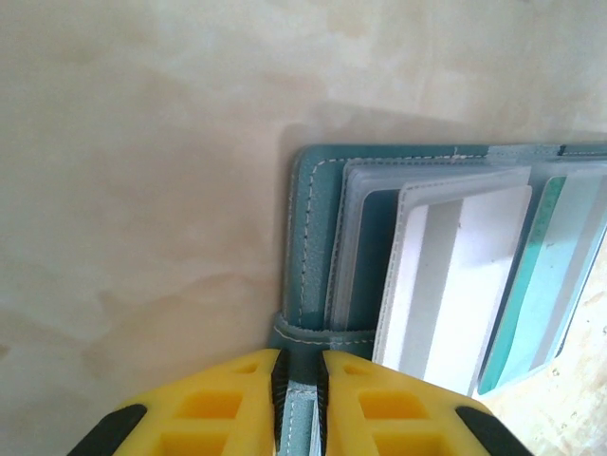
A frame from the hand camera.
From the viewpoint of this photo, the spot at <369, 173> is 0.079 metres away.
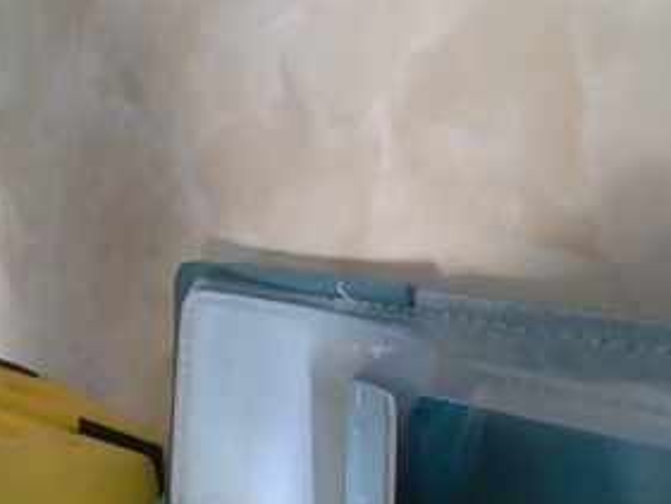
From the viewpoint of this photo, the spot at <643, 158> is 0.091 metres away.
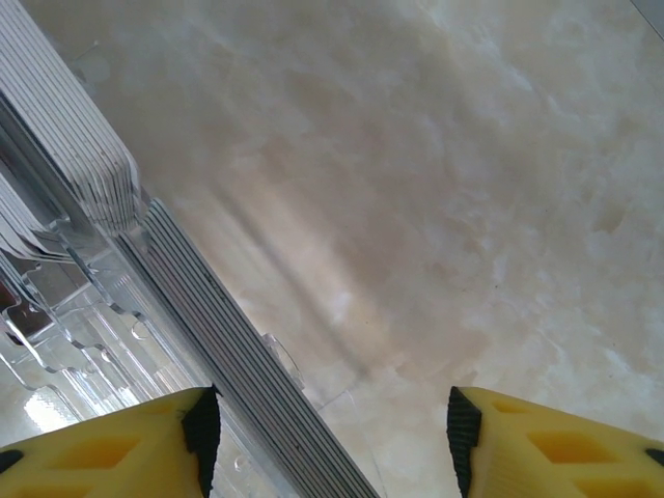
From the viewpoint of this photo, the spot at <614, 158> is 0.207 metres away.
